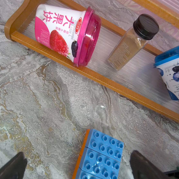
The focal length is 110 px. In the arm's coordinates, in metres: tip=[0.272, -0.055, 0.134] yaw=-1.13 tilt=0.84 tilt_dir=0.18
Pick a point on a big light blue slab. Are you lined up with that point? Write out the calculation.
Big light blue slab: pixel (101, 160)
Going straight down, the gripper lands at: (61, 144)
Gap right in the picture ~ 0.062 m
Gap up in the picture ~ -0.021 m
Picture right, in the arm's axes = (cos(yaw), sin(yaw)) = (cos(-1.13), sin(-1.13)) = (0.427, -0.904)
Picture up, in the arm's axes = (-sin(yaw), cos(yaw)) = (0.904, 0.427)
Move = gap right * picture right + gap up * picture up = 0.062 * (0.427, -0.904) + (-0.021) * (0.904, 0.427) = (0.007, -0.065) m
Target = tip + move = (0.272, -0.055) + (0.007, -0.065) = (0.279, -0.120) m
Length of the move = sqrt(0.007**2 + (-0.065)**2) = 0.065 m
Lined up (within 0.02 m)? 0.065 >= 0.02, so no
